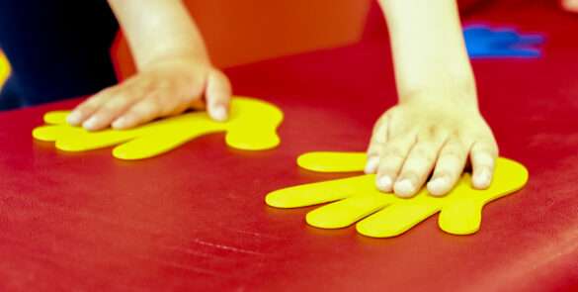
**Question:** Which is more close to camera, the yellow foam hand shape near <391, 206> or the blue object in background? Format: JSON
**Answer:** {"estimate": "yellow foam hand shape"}

